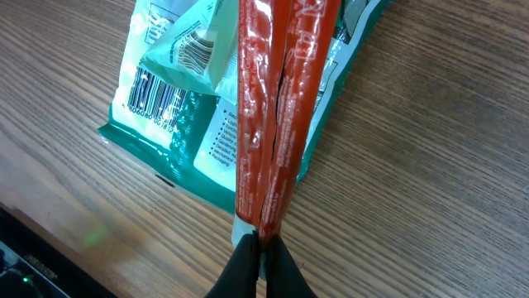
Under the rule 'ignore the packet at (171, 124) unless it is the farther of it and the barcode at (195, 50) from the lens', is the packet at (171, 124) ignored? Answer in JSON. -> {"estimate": "no"}
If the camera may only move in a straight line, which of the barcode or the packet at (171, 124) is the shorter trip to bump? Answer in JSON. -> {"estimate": "the barcode"}
